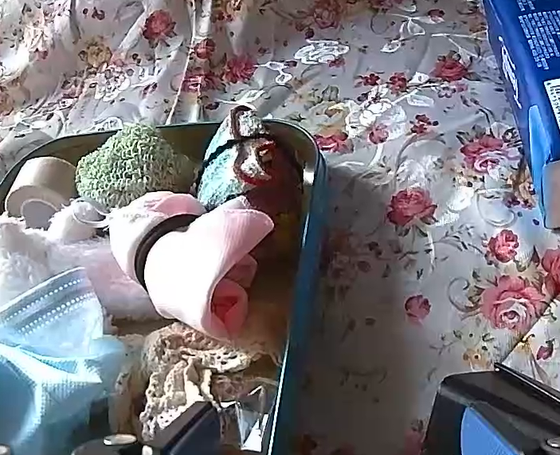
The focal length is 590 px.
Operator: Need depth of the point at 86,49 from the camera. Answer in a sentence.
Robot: The camera is separated from the point at 86,49 by 17.5in.
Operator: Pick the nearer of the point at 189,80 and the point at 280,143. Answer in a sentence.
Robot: Of the point at 189,80 and the point at 280,143, the camera is closer to the point at 280,143.
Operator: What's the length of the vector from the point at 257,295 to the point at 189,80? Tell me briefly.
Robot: Straight-line distance, the point at 257,295 to the point at 189,80: 8.0in.
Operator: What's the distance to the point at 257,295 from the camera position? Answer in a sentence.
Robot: The point at 257,295 lies at roughly 9.8in from the camera.
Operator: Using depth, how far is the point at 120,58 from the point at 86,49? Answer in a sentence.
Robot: Measured in 3D, the distance from the point at 120,58 to the point at 86,49 is 1.4in.
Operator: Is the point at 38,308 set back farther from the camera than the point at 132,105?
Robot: No
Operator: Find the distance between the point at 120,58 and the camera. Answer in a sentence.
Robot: The estimated depth of the point at 120,58 from the camera is 17.1in.
